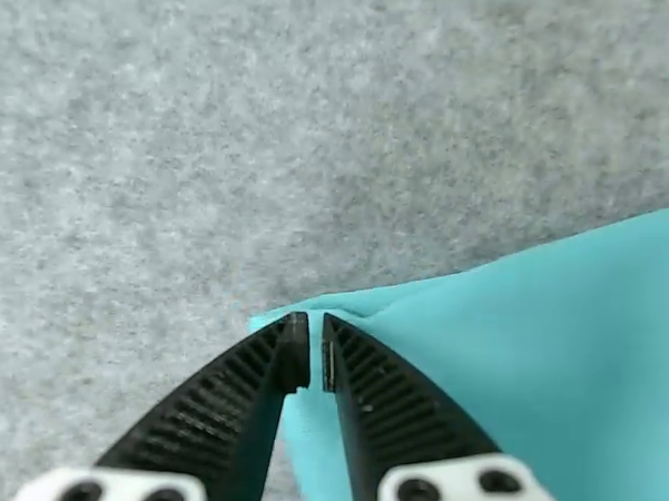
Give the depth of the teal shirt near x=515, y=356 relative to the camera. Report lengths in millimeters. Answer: Somewhere near 139 millimeters.
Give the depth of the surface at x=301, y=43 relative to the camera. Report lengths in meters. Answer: It's roughly 0.134 meters from the lens.
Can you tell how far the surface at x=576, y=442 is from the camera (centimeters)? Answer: Looks like 14.5 centimeters.
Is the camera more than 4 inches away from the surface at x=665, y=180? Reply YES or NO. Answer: YES
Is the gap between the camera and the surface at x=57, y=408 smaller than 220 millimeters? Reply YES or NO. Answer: YES
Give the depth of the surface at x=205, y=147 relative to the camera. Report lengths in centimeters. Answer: The camera is 13.8 centimeters from the surface at x=205, y=147.
